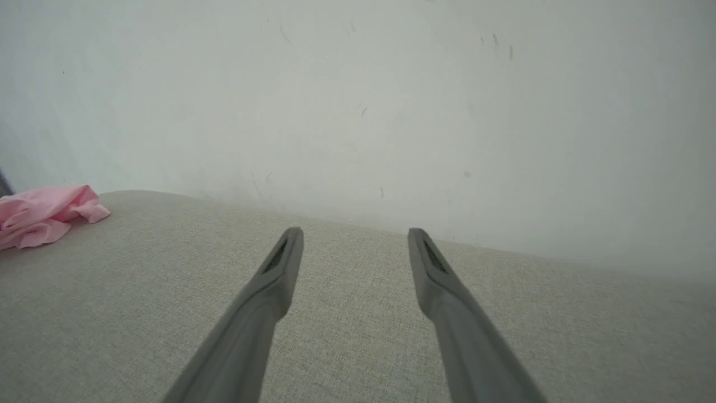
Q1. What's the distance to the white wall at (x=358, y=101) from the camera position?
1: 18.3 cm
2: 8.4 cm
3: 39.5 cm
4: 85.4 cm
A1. 3

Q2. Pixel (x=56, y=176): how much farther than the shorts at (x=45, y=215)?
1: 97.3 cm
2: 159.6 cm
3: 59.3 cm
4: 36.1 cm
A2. 3

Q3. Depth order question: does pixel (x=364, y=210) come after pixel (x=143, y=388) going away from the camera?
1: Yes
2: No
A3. 1

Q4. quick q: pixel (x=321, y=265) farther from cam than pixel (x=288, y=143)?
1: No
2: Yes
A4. 1

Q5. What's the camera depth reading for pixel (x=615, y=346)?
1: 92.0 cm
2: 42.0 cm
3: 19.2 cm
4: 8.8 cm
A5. 3

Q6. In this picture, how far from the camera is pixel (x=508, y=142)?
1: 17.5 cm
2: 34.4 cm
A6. 2

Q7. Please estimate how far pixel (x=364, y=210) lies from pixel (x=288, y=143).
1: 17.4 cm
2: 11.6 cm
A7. 1

